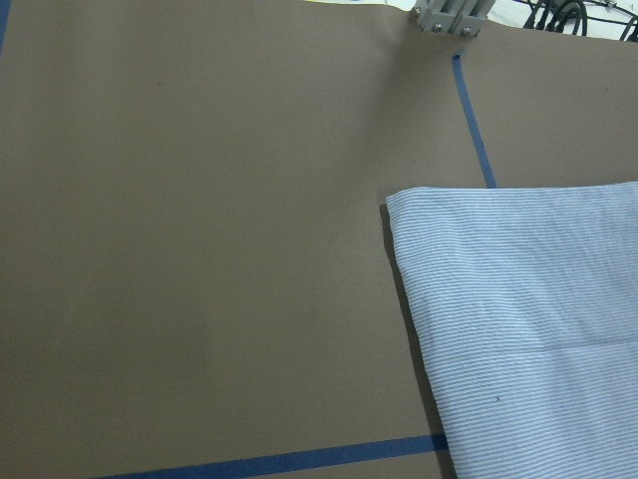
Query: Check whether point (278, 312) lies at a greater depth than point (420, 162).
Result: no
Query: Between point (159, 396) and point (420, 162), how far is it?
Result: 0.263 metres
Query: Please tell me the depth of point (63, 172) as seen from the camera.
Result: 0.311 metres
Query: Okay, point (155, 273) versus point (228, 75): which one's closer to the camera?
Result: point (155, 273)
Query: Report the depth value at point (159, 396).
Result: 0.268 metres
Query: Is point (342, 411) less than 0.22 metres out from the lens?
Result: no
